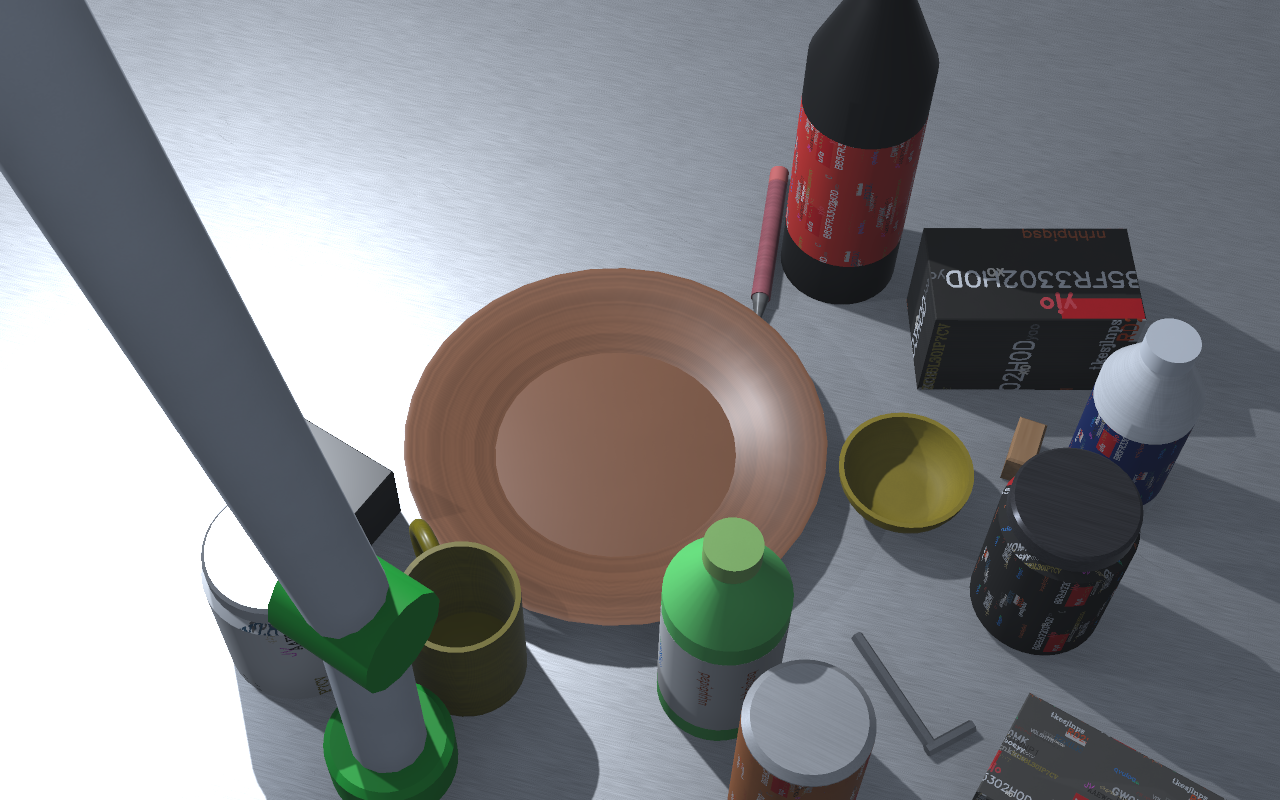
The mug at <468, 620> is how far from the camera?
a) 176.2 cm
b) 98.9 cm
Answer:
b)
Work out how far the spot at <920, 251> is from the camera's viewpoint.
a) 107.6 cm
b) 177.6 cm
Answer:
a)
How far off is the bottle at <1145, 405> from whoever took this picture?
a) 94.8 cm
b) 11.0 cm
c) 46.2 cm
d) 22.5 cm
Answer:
a)
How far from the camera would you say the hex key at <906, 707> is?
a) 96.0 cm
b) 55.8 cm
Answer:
a)
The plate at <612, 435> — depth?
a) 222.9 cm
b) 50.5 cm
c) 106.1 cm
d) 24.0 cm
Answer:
c)
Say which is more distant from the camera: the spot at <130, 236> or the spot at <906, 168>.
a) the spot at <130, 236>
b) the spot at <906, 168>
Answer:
b)
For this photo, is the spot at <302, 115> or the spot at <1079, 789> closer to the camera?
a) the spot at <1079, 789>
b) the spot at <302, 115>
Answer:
a)
